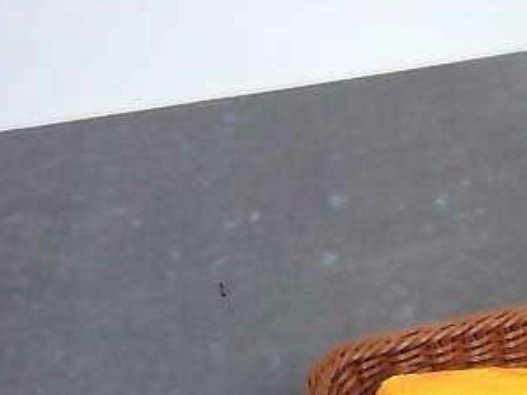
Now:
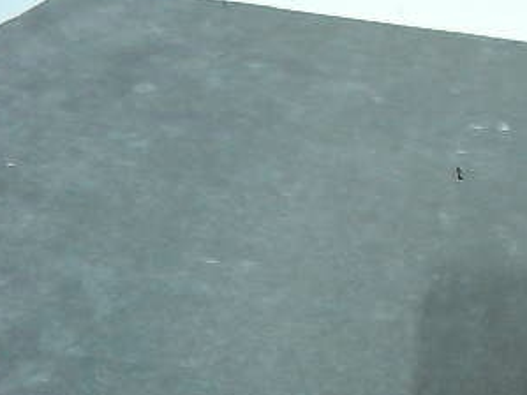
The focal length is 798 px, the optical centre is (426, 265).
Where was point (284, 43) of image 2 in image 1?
[36, 176]
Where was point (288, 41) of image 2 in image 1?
[39, 172]
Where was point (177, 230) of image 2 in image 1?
out of view
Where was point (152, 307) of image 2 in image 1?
out of view
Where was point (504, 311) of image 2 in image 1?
out of view
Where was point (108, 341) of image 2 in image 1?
out of view
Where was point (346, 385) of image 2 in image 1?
out of view
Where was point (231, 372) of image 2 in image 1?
out of view
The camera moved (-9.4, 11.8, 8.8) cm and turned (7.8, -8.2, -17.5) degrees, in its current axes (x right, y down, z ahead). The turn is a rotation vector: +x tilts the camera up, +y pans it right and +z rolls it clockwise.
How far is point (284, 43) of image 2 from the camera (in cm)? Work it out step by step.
Same point in image 1: (36, 176)
Lens distortion: small
Without the rotation = (36, 176) rotated by (-7.8, 8.2, 17.5) degrees = (197, 197)
Shift in y = 197 - 43 = 154 px
Pixels from centre = 197 - 265 = -68 px
Depth = (focal length · move down - pixels from centre · move ahead) / shift = (798 · 11.8 - (-68) · 8.8) / 154 = (9416.4 - (-598.4)) / 154 = 10014.8 / 154 = 65.0 cm
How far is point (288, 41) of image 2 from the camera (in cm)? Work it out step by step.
Same point in image 1: (39, 172)
Lens distortion: small
Without the rotation = (39, 172) rotated by (-7.8, 8.2, 17.5) degrees = (201, 194)
Shift in y = 194 - 41 = 153 px
Pixels from centre = 194 - 265 = -71 px
Depth = (focal length · move down - pixels from centre · move ahead) / shift = (798 · 11.8 - (-71) · 8.8) / 153 = (9416.4 - (-624.8)) / 153 = 10041.2 / 153 = 65.6 cm
